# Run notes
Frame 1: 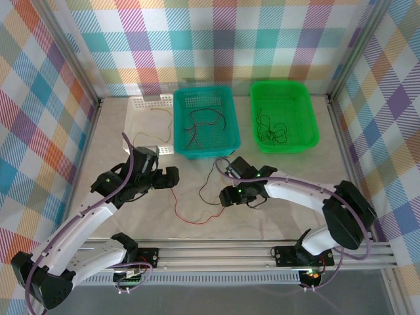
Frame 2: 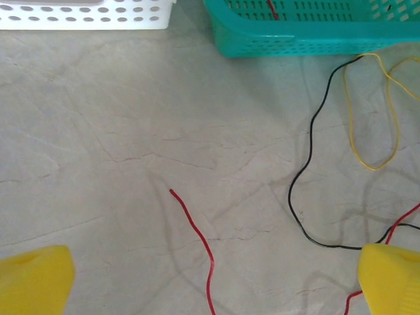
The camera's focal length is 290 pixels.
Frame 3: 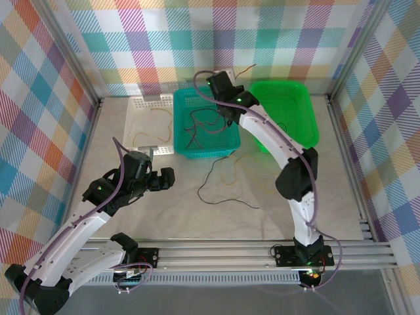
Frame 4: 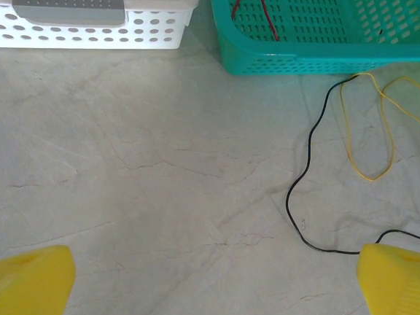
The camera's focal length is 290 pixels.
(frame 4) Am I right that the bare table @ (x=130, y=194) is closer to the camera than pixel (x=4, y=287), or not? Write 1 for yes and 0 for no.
0
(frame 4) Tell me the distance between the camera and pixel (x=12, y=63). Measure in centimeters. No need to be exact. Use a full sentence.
The distance from the camera to pixel (x=12, y=63) comes out to 28 cm.
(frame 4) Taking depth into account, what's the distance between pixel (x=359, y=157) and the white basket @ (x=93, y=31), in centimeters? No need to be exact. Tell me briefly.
From pixel (x=359, y=157) to the white basket @ (x=93, y=31) it is 32 cm.
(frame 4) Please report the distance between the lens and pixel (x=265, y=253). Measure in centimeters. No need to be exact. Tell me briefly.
The camera is separated from pixel (x=265, y=253) by 29 cm.
